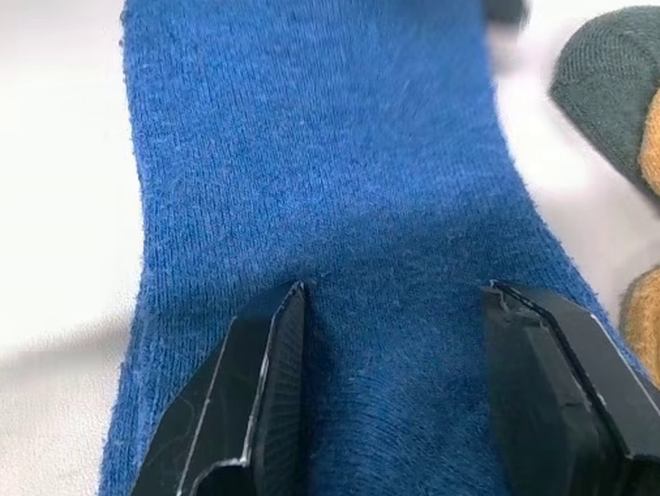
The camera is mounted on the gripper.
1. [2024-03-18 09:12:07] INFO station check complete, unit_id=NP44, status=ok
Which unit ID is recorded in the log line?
The unit ID recorded is NP44.
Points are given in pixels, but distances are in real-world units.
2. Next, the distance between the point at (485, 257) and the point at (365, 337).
About 0.030 m
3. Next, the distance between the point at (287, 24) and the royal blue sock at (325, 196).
About 0.044 m
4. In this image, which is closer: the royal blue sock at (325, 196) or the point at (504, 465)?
The point at (504, 465)
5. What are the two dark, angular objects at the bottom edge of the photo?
They are the fingers of the gripper.
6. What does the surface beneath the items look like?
It is a plain white or off-white surface.
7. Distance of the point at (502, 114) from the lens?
About 0.140 m
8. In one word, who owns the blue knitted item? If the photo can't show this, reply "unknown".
Unknown
